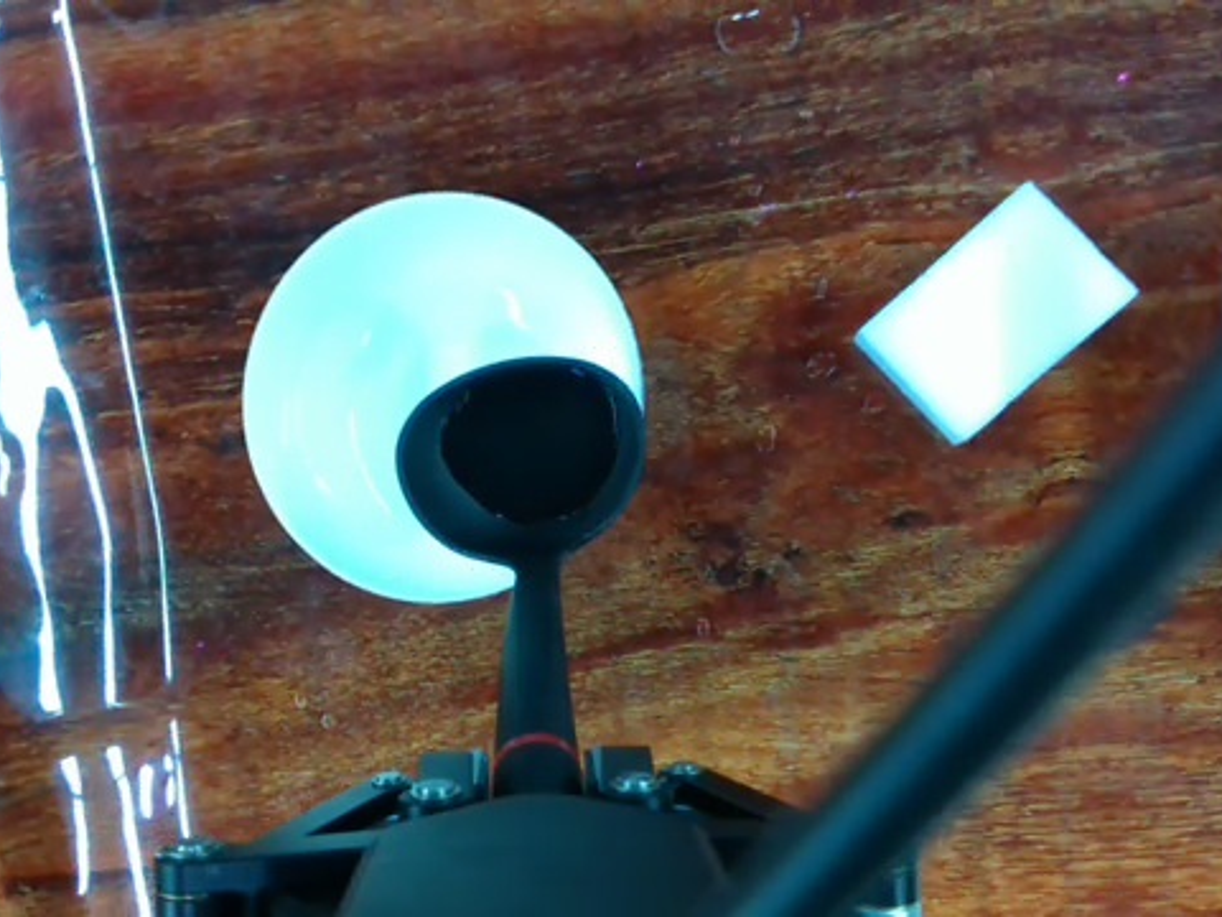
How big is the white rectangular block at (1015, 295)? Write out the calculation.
Real span ≈ 10.3 cm
Edges: (906, 394), (1083, 236)
Apparent span = √((1083 − 906)² + (394 − 236)²) = 237 px
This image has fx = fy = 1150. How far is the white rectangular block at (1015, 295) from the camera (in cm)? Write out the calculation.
Distance from the camera = focal length × real span ÷ apparent span = 1150 × 10.3 ÷ 237 = 50.0 cm
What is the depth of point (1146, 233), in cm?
54.0
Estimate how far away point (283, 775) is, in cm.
60.8
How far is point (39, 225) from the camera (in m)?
0.637
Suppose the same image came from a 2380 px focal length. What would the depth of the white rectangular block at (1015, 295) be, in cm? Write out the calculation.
Distance from the camera = focal length × real span ÷ apparent span = 2380 × 10.3 ÷ 237 = 103.4 cm
